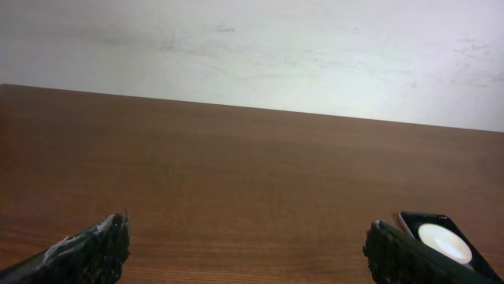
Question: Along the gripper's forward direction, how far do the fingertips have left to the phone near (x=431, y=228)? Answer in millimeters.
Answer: 181 millimeters.

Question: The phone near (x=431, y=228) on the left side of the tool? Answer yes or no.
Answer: No.

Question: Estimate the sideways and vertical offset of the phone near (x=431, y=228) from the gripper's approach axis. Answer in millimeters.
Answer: 237 millimeters right and 178 millimeters down.

